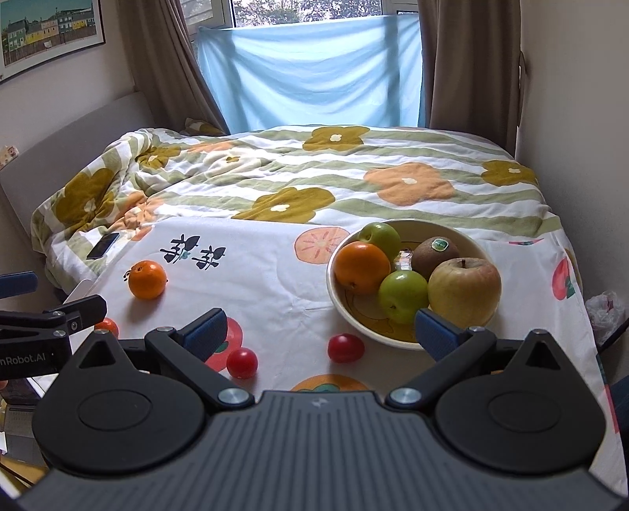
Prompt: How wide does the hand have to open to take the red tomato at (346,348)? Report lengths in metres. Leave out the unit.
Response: 0.036

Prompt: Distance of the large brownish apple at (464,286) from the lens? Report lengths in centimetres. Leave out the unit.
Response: 22.8

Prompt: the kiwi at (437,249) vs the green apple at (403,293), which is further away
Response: kiwi

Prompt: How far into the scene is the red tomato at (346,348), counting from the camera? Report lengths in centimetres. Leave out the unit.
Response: 26.5

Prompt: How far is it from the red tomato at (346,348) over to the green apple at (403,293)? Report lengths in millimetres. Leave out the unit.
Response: 75

